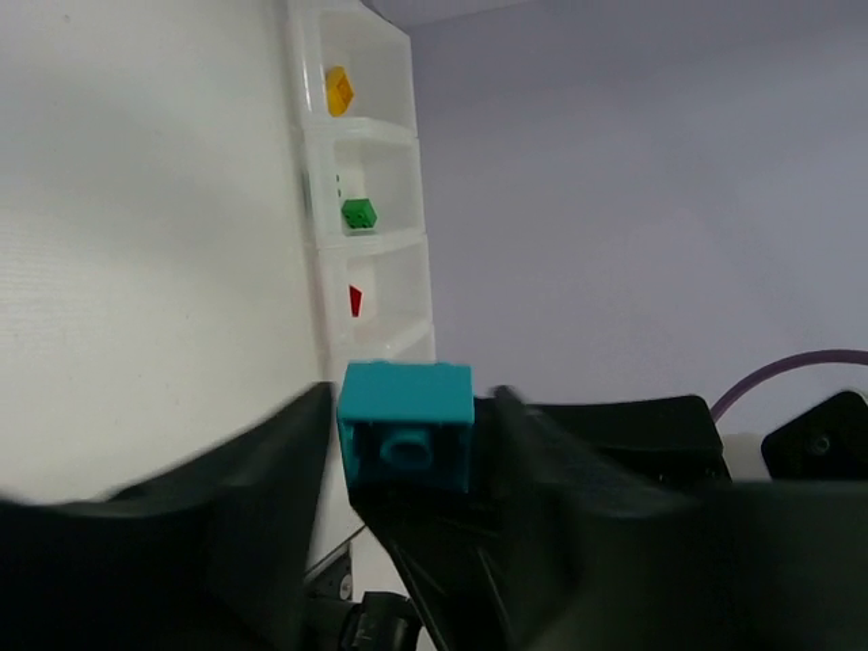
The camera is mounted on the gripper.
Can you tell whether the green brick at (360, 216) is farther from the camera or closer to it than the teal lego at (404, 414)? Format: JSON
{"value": "farther"}

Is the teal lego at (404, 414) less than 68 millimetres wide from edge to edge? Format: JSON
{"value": true}

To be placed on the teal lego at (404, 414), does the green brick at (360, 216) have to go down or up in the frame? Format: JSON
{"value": "down"}

